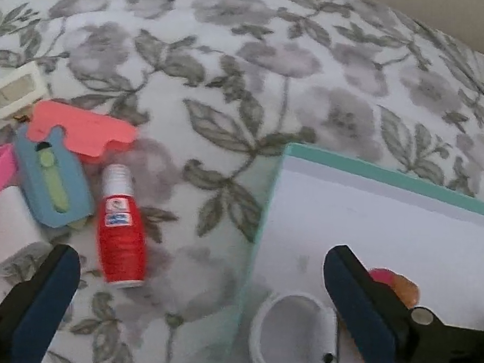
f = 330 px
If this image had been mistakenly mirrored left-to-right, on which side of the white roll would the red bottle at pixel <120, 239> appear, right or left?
Left

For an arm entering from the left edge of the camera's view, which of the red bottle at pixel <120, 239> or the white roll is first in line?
The white roll

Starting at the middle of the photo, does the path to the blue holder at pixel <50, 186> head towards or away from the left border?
Towards

